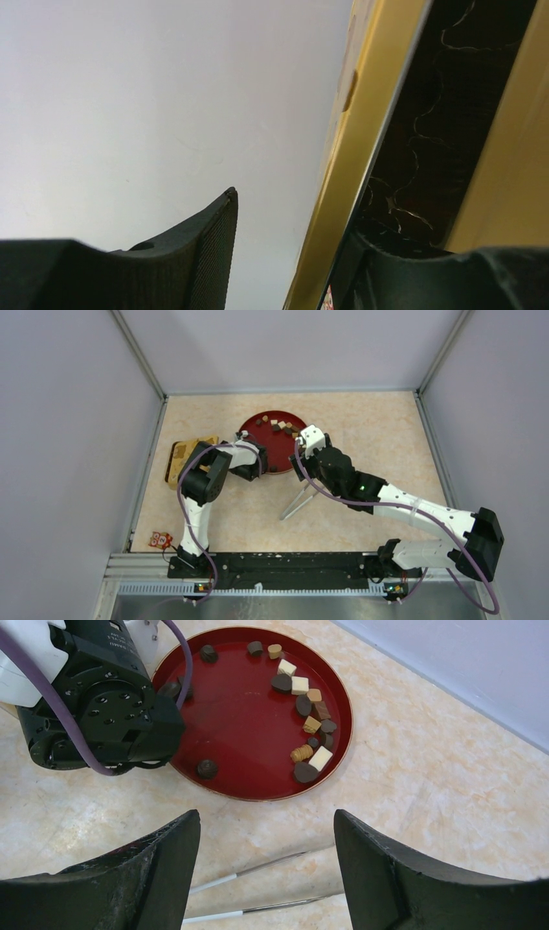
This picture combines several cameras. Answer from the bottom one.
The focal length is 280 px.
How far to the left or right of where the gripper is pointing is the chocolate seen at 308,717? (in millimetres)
Right: 57 mm

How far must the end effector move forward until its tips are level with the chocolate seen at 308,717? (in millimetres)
Approximately 262 mm

